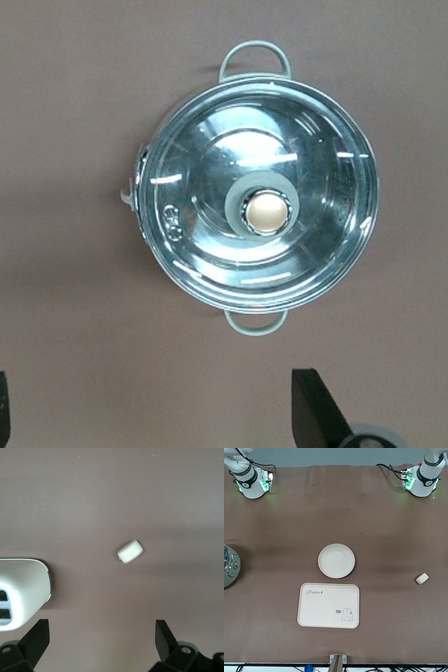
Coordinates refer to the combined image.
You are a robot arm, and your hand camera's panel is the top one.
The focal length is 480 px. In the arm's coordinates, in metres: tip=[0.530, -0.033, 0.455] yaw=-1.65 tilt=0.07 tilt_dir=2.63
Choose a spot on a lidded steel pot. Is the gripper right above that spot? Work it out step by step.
Lidded steel pot: pixel (255, 205)
Spot straight below the gripper: (179, 192)
Gap right in the picture ≈ 0.072 m
Gap up in the picture ≈ 0.008 m, ignoring height (the point only appears below the landing spot because of the viewpoint)
Picture right, in the arm's axes = (cos(yaw), sin(yaw)) = (cos(-1.65), sin(-1.65)) = (-0.079, -0.997)
Picture up, in the arm's axes = (-sin(yaw), cos(yaw)) = (0.997, -0.079)
Move = gap right × picture right + gap up × picture up = 0.072 × (-0.079, -0.997) + 0.008 × (0.997, -0.079) = (0.002, -0.072) m
Target = tip + move = (0.530, -0.033) + (0.002, -0.072) = (0.532, -0.105) m
Length of the move = √(0.002² + (-0.072)²) = 0.072 m
Lined up (within 0.02 m)? 0.072 ≥ 0.02, so no
